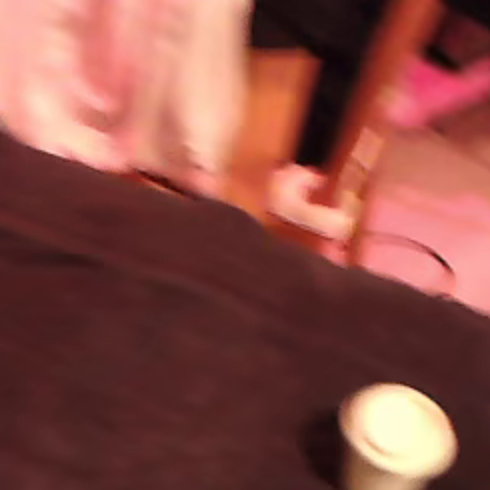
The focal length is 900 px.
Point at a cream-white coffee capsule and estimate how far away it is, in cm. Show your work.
Pixel: (393, 449)
Opposite edges: (345, 486), (431, 400)
Size in the image = √((431 − 345)² + (486 − 400)²) = 122 px
True size ≈ 4.5 cm
Distance from the camera = focal length × true size / size in the image = 900 × 4.5 / 122 = 33.2 cm
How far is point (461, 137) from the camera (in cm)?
196.9
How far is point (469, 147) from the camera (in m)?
1.939
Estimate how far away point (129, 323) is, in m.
0.386
